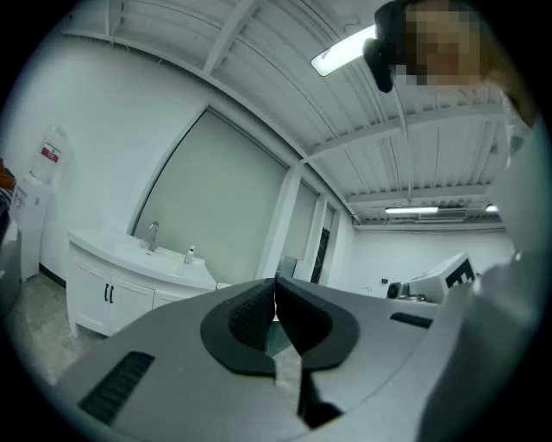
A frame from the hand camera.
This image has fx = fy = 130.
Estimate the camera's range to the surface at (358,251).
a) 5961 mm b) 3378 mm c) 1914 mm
b
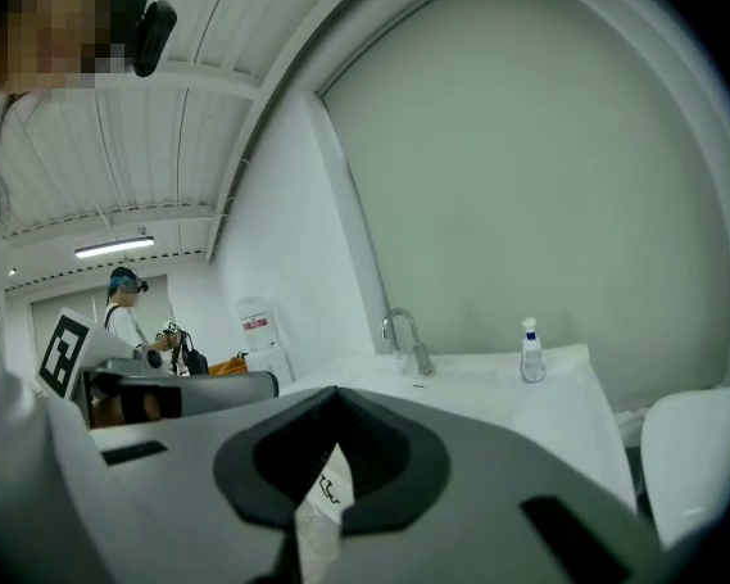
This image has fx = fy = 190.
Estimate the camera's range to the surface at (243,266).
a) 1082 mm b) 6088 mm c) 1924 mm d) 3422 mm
c
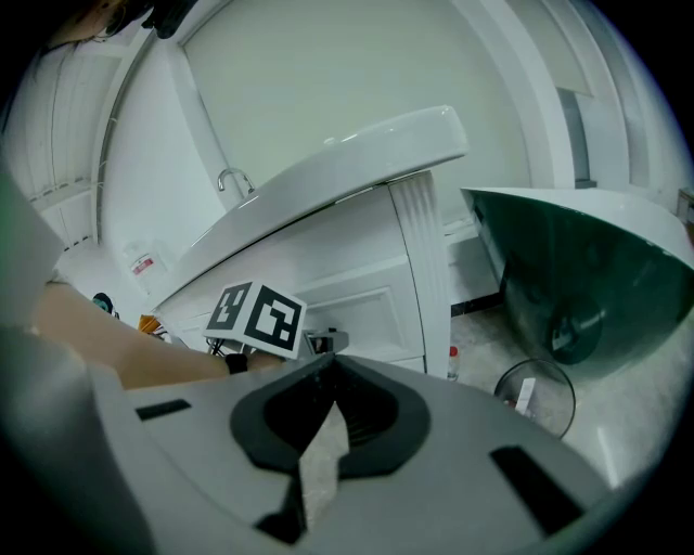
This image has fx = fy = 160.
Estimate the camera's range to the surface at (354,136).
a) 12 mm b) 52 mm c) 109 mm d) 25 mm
c
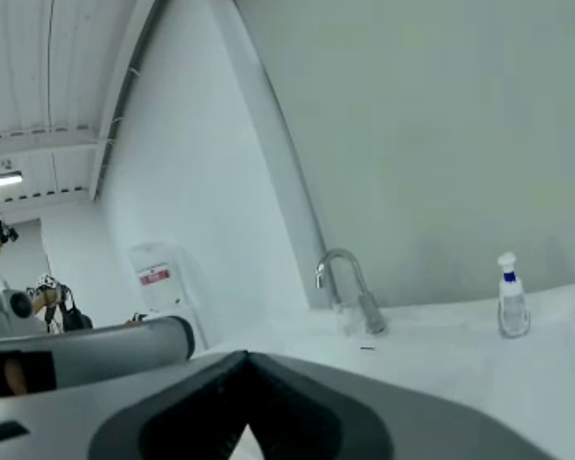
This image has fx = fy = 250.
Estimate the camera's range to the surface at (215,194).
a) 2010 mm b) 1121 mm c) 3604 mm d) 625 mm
b
